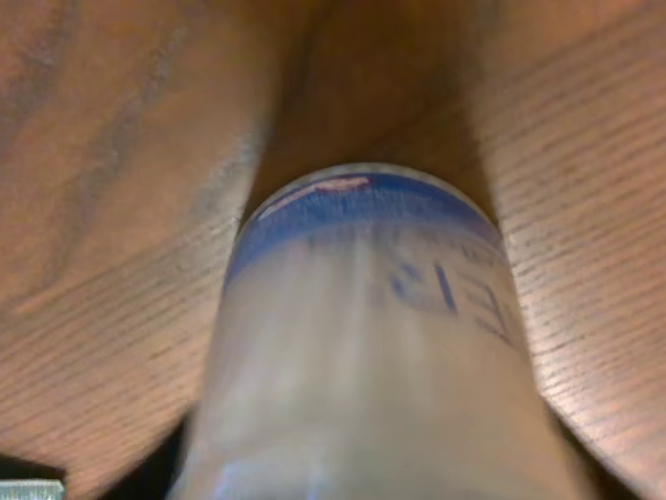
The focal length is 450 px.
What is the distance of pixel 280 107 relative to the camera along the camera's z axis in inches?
3.94

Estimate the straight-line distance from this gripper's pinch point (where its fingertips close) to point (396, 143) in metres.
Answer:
0.060

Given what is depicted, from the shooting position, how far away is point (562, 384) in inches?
5.54

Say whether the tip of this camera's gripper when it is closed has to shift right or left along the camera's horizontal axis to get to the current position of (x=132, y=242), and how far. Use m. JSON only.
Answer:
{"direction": "left", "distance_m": 0.058}

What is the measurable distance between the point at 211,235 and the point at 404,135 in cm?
5.5

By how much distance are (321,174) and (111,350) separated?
0.091 meters

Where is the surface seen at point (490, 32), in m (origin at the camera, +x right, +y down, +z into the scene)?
(0.032, -0.044, 0.089)

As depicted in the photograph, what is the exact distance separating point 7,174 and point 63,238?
1.9cm

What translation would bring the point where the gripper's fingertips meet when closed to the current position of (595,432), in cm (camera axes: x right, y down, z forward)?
(8.8, 3.0, 5.9)

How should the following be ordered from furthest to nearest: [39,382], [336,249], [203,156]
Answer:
[39,382]
[203,156]
[336,249]

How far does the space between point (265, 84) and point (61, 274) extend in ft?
0.264

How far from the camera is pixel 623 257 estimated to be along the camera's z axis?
115 mm

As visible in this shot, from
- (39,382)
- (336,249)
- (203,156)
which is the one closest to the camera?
(336,249)

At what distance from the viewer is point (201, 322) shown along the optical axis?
135 millimetres

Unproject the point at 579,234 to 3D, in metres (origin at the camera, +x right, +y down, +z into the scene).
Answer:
(0.064, -0.004, 0.112)

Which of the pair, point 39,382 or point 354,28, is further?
point 39,382

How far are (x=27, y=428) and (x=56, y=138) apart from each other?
0.117 meters

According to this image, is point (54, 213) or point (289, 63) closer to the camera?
point (289, 63)

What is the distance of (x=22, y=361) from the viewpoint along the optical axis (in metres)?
0.149

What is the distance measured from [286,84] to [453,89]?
0.036m

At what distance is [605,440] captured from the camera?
0.155 metres

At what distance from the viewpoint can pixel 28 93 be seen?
0.103 meters

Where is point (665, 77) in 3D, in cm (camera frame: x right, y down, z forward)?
(7.1, -3.7, 9.1)

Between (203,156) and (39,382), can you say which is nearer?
(203,156)

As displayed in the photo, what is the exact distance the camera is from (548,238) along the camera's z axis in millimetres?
113

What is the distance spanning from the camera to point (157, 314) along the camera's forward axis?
13.5 centimetres

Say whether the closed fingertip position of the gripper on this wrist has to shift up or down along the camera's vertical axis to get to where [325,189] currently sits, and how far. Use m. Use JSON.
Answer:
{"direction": "up", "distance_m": 0.048}
